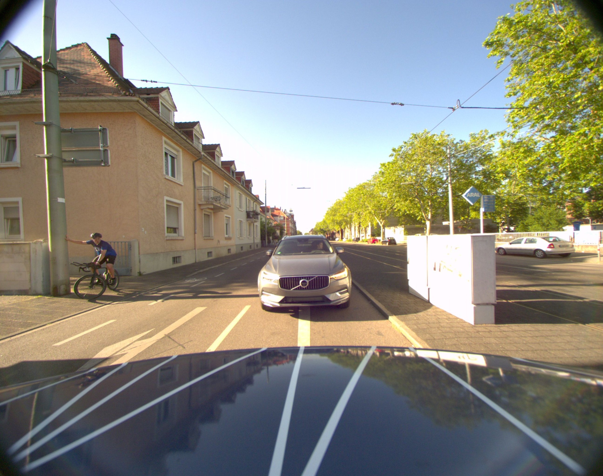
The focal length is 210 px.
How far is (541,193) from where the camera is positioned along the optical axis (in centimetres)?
3692

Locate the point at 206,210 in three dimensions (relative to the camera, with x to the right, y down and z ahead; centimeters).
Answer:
(-697, -217, 1532)

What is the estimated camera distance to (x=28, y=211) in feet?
30.3

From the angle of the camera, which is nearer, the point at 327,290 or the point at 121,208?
the point at 327,290

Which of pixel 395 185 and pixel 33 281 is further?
pixel 395 185

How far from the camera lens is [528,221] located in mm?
23733

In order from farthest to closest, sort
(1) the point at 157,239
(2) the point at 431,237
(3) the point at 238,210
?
(2) the point at 431,237
(3) the point at 238,210
(1) the point at 157,239

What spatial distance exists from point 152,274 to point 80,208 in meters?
4.01

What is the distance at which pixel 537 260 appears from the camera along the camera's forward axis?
13.1 meters

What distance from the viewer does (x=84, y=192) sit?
9.20 m

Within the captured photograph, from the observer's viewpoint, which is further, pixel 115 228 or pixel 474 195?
pixel 474 195

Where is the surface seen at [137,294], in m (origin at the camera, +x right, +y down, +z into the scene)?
(-5.41, 1.78, 6.92)

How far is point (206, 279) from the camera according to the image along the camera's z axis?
9491 millimetres

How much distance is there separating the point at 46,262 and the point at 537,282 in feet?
47.7

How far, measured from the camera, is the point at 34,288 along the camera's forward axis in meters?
5.76

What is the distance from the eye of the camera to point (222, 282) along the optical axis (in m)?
8.68

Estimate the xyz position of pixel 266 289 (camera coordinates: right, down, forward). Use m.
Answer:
(-0.70, 0.95, 4.07)

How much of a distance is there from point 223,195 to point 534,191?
60554 millimetres

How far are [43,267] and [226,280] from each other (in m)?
5.14

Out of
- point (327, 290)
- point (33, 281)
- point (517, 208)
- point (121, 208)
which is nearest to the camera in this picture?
point (327, 290)

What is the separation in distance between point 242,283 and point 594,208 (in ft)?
189

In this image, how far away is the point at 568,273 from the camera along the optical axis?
801 cm

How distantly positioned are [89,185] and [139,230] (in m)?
2.80
